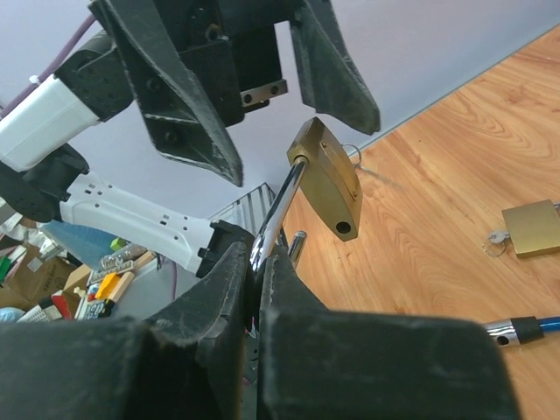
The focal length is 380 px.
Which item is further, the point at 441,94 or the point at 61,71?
the point at 441,94

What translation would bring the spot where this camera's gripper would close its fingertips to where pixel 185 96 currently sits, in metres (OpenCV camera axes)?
(-0.033, -0.069, 0.022)

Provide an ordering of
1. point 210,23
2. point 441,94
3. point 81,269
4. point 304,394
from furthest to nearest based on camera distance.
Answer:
point 81,269 > point 441,94 > point 210,23 > point 304,394

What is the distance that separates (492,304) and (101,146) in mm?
710

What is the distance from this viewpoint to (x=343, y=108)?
205 millimetres

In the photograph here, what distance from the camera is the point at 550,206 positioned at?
427 millimetres

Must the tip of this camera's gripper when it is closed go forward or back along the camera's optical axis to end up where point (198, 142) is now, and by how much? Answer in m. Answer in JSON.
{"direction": "forward", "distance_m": 0.052}

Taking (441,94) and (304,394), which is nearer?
(304,394)

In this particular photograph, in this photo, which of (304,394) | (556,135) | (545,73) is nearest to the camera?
(304,394)

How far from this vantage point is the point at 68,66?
0.31m

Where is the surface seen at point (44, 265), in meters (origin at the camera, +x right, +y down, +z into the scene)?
(-1.869, 0.441, 2.896)

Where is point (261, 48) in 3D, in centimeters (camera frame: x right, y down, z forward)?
(-1.2, -10.1, 23.4)

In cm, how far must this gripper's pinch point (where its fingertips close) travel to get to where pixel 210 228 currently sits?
38.0

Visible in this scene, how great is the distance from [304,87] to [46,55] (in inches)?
23.20

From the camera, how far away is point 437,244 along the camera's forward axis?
495 mm

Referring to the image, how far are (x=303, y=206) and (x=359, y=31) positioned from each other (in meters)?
0.33

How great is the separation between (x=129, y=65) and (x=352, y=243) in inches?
17.74

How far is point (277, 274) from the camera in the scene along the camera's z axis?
0.11m

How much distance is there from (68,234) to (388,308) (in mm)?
812

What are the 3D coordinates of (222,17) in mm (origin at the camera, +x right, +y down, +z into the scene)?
(-32, -108, 209)

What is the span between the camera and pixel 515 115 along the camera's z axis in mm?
566

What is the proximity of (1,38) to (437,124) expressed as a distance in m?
0.74

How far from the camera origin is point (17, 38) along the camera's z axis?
59.6 centimetres

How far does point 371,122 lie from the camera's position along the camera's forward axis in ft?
0.62

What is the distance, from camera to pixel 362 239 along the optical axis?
573 mm

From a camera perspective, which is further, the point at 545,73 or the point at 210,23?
the point at 545,73

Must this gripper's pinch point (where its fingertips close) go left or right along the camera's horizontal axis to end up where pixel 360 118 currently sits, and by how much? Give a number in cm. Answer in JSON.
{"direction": "right", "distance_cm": 5.3}
